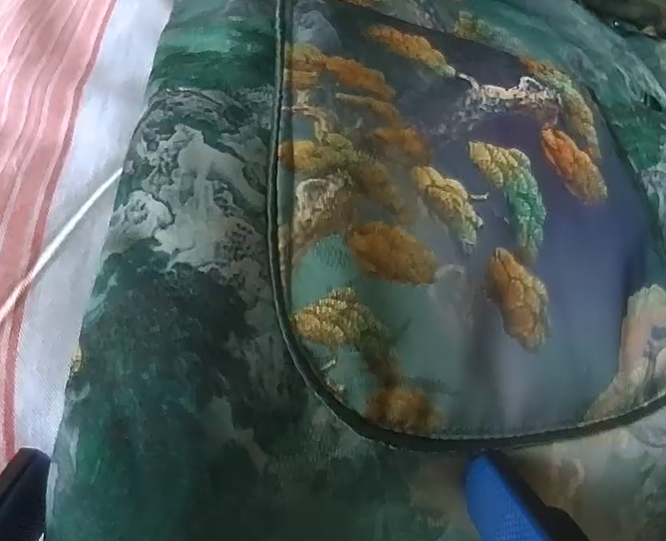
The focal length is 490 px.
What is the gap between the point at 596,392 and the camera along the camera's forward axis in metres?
0.117

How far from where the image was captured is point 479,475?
96 mm

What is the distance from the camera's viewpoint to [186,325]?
9.3 centimetres

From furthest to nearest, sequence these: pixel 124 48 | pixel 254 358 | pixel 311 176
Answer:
pixel 124 48
pixel 311 176
pixel 254 358

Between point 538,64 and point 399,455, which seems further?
point 538,64

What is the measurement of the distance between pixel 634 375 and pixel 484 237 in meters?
0.061

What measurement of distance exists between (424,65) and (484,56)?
3.4 cm

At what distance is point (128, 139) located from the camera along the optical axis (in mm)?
144

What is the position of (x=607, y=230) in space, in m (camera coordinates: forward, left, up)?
(0.145, -0.091, 0.015)

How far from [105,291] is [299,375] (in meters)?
0.044

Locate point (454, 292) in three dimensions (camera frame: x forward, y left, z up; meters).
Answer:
(0.117, -0.030, -0.005)

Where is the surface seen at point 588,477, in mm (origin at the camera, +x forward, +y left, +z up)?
(107, -68, -51)

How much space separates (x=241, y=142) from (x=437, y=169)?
54 mm

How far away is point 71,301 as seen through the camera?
11.4 centimetres

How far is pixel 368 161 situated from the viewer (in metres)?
0.125

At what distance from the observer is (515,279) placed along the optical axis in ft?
0.409

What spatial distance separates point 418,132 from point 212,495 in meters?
0.110

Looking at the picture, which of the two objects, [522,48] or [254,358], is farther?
[522,48]

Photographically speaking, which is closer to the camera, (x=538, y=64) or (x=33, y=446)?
(x=33, y=446)

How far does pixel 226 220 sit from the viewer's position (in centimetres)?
10.5

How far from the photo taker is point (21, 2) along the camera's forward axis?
17.2 centimetres

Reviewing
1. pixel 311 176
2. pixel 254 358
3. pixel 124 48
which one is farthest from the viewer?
pixel 124 48

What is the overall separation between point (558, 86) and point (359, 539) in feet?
0.582
